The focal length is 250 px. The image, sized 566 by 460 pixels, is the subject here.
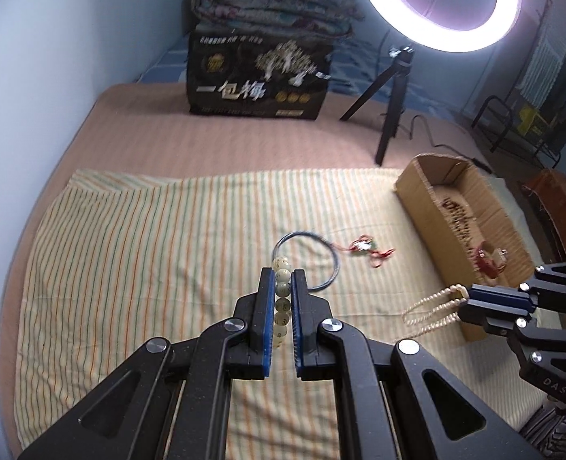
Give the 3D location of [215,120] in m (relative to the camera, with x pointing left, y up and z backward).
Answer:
(0.113, 0.181, -0.376)

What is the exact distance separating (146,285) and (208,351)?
181 millimetres

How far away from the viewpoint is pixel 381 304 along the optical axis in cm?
24.3

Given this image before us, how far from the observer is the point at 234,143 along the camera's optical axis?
1.145 feet

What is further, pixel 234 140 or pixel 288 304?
pixel 234 140

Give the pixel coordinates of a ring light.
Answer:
[438, 2]

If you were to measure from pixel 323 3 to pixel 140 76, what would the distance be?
2.522 feet

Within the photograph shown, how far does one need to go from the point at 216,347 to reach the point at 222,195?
0.24 m

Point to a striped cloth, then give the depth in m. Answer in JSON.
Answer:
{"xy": [126, 265], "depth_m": 0.216}

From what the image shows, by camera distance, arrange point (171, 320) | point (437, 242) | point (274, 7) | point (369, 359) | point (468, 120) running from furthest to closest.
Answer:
1. point (468, 120)
2. point (274, 7)
3. point (437, 242)
4. point (171, 320)
5. point (369, 359)

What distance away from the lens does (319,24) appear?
78.7 cm

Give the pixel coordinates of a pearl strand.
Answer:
[434,310]

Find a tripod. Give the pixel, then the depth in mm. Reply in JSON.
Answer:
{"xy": [395, 97], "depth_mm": 325}

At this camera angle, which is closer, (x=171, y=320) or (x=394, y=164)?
(x=171, y=320)

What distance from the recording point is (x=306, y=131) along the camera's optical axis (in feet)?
1.30

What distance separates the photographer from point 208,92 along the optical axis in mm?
344

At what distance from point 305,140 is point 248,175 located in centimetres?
13.3

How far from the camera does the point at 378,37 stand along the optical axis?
1170 mm

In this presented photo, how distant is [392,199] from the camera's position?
333 mm

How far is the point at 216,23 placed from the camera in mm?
724

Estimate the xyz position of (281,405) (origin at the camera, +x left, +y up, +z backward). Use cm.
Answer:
(0.1, -15.3, -17.8)

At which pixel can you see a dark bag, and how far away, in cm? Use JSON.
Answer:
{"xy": [258, 79], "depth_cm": 34.5}
